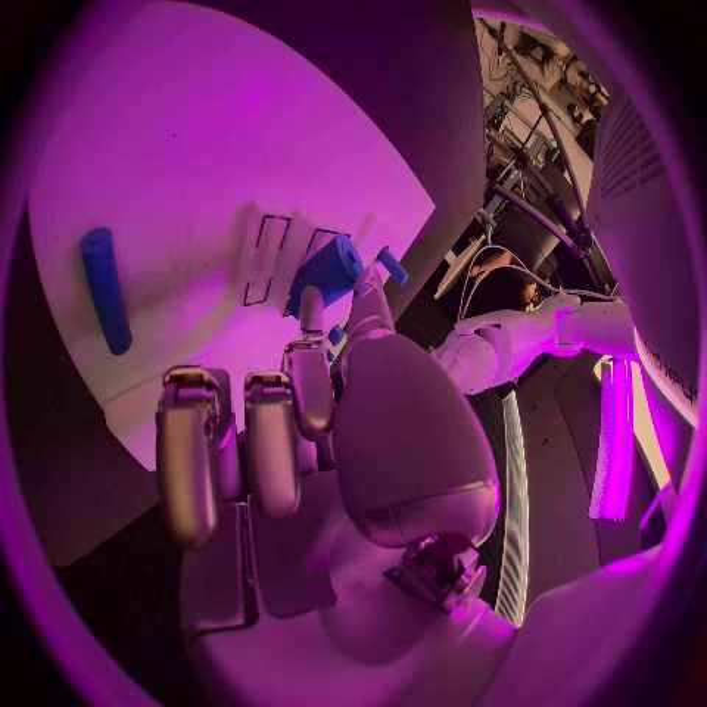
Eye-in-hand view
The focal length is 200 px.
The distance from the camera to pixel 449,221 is 373 millimeters.
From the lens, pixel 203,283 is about 96 millimeters away.
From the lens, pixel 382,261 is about 225 millimeters away.
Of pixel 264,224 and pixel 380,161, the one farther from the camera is pixel 380,161.
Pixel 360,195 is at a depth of 140 millimeters.
